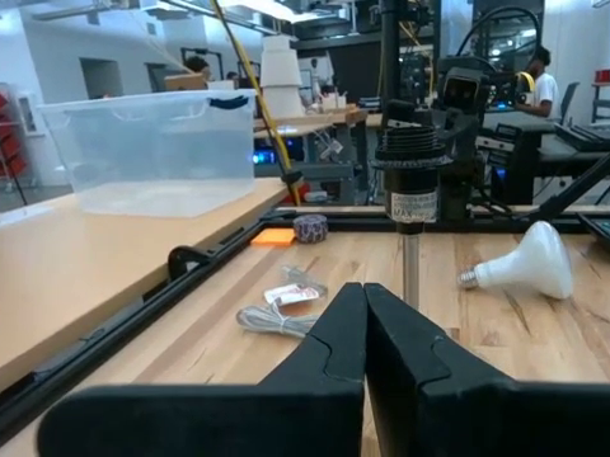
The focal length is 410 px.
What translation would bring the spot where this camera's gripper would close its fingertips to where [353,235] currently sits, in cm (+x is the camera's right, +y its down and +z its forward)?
(6.2, -0.9, 54.8)

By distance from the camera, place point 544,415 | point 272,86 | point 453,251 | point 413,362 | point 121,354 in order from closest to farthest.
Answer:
point 544,415, point 413,362, point 121,354, point 453,251, point 272,86

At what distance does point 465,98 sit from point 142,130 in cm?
61.3

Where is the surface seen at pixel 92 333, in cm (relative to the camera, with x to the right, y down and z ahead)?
(-22.7, 11.2, 45.1)

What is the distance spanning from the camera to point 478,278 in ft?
1.476

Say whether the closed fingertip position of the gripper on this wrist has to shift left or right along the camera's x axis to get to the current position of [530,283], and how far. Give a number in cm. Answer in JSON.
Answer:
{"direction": "right", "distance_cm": 22.5}

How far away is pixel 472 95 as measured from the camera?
53.0 centimetres

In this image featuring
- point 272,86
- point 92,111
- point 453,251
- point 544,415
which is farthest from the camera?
point 272,86

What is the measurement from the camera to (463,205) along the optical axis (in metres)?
0.642

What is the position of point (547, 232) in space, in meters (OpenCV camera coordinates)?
(0.257, 0.005, 0.420)

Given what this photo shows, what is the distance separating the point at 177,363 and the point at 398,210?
0.798 feet

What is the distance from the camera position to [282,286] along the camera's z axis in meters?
0.505

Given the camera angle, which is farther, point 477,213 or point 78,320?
point 477,213

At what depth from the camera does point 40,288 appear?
52.7cm

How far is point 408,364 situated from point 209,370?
33.0 cm

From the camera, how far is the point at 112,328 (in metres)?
0.446

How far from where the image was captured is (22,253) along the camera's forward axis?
26.42 inches

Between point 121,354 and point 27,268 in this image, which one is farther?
point 27,268

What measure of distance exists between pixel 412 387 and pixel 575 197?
2.177 feet

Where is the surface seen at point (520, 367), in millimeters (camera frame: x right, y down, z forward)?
(173, 112, 318)

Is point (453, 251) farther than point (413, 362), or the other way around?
point (453, 251)

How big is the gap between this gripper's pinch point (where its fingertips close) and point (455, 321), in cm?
31.4

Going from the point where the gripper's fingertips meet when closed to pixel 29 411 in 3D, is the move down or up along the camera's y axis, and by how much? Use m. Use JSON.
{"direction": "down", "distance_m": 0.126}

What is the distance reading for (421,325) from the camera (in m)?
0.077

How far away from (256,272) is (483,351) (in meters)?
0.303

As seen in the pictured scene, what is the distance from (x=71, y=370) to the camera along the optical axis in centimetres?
37.6

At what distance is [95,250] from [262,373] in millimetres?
417
